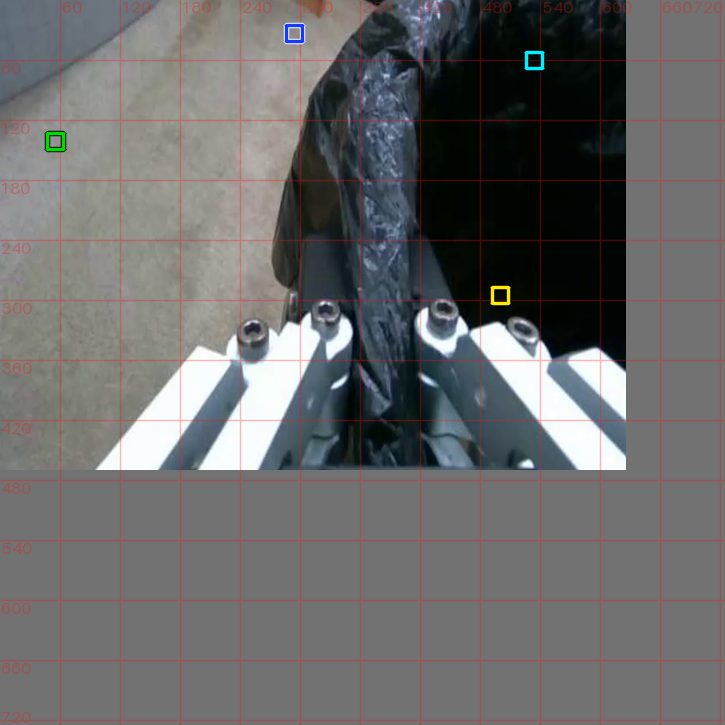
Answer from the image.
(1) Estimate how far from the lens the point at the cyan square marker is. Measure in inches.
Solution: 6.2
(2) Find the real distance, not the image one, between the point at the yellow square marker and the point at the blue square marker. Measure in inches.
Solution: 38.5
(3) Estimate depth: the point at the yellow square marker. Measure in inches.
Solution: 9.2
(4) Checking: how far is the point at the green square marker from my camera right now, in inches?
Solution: 22.6
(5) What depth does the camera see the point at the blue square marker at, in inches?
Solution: 42.2
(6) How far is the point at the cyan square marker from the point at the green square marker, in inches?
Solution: 25.5
